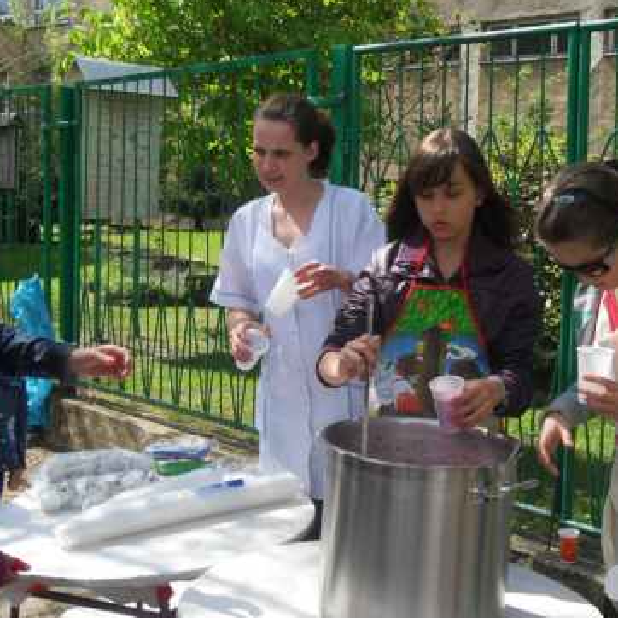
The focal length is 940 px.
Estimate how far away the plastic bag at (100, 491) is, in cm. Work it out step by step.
Edge pixels: (36, 498), (148, 482)
Real size ≈ 31.7 cm
Size in the image = √((148 − 36)² + (498 − 482)²) = 113 px
Depth = focal length × real size ÷ size in the image = 940 × 31.7 ÷ 113 = 263.7 cm
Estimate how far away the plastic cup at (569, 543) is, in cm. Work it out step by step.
Edge pixels: (569, 527), (567, 562)
Real size ≈ 11.9 cm
Size in the image = √((569 − 567)² + (562 − 527)²) = 35 px
Depth = focal length × real size ÷ size in the image = 940 × 11.9 ÷ 35 = 319.6 cm
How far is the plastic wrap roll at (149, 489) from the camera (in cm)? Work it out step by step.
Edge pixels: (86, 508), (230, 471)
Real size ≈ 40.6 cm
Size in the image = √((230 − 86)² + (508 − 471)²) = 149 px
Depth = focal length × real size ÷ size in the image = 940 × 40.6 ÷ 149 = 256.1 cm
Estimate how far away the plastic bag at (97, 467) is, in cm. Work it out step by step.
Edge pixels: (31, 473), (151, 459)
Real size ≈ 36.2 cm
Size in the image = √((151 − 31)² + (473 − 459)²) = 121 px
Depth = focal length × real size ÷ size in the image = 940 × 36.2 ÷ 121 = 281.2 cm
